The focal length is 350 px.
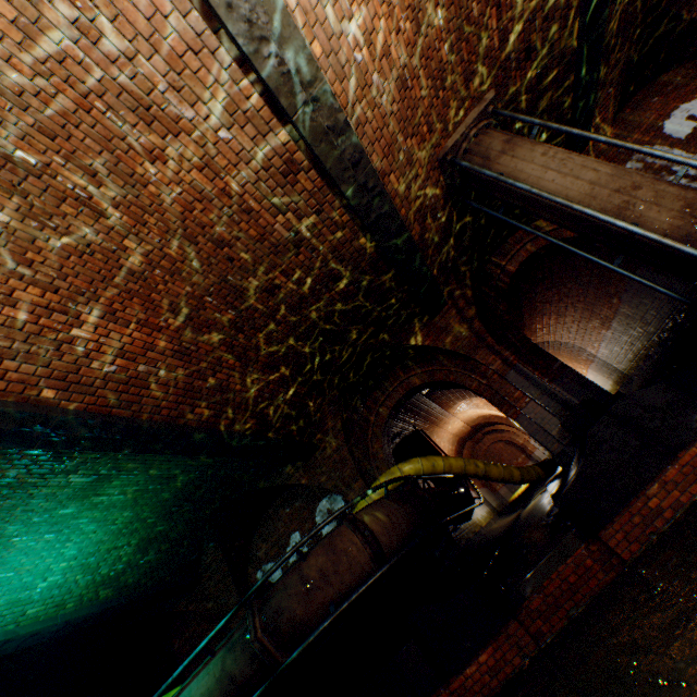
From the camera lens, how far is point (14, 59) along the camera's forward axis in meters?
2.73

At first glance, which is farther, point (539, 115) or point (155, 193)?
point (539, 115)

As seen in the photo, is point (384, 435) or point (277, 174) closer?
point (277, 174)

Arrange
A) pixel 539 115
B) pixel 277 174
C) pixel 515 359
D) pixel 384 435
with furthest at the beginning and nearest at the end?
1. pixel 384 435
2. pixel 515 359
3. pixel 539 115
4. pixel 277 174

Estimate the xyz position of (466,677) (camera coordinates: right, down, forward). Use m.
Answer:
(1.88, 5.24, 5.55)

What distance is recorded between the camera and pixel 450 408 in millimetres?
16141

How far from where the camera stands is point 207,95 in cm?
347

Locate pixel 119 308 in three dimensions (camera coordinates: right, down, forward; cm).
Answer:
(-287, -50, 437)

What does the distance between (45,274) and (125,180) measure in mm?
1322

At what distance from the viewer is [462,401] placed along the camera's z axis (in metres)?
16.8

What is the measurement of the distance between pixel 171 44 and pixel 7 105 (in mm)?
1439

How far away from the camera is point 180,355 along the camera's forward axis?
17.3ft

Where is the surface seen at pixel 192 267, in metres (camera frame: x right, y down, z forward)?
(-2.10, -1.09, 4.68)

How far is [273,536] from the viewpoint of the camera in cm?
1036

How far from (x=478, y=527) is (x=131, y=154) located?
53.5 feet

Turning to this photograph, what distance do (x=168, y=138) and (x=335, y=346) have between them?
4.99 meters

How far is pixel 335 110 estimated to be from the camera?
410 cm

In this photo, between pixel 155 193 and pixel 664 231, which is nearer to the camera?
pixel 155 193

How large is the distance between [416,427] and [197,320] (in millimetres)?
11100

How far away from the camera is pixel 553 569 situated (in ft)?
18.2

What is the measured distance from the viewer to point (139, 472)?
6.14 m

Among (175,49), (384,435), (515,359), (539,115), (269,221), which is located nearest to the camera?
(175,49)

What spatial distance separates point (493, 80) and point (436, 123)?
1386mm
